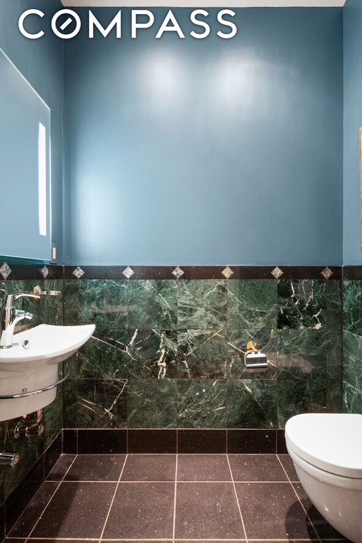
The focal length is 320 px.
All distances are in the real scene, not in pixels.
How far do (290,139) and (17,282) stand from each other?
1.80 metres

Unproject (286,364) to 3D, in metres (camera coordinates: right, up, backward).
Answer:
(0.67, -0.59, -2.03)

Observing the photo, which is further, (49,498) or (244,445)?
(244,445)

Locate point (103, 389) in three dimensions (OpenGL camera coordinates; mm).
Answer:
(-492, -756, -2047)

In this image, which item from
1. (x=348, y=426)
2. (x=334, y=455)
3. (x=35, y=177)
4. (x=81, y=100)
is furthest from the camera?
(x=81, y=100)

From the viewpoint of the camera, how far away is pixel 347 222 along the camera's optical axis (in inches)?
79.0

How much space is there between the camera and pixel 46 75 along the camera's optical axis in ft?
6.18

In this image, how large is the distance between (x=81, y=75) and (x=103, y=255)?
116 cm

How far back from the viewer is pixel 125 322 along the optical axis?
2.04 m

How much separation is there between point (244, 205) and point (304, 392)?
1254 mm

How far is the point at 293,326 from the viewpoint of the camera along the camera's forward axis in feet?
6.65

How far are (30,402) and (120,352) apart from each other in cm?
78

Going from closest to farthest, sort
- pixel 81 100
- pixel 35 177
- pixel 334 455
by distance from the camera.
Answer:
1. pixel 334 455
2. pixel 35 177
3. pixel 81 100

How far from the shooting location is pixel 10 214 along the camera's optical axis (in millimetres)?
1522

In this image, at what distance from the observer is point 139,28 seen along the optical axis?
2.03 meters

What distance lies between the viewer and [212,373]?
203 cm

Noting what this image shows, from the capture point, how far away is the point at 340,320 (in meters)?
2.03

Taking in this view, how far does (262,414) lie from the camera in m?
2.02

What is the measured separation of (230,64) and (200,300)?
1.52 metres

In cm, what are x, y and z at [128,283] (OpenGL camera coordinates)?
(-33, -8, -205)

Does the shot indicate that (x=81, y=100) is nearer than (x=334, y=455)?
No

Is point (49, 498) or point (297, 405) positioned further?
point (297, 405)

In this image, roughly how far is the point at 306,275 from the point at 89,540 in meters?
1.78
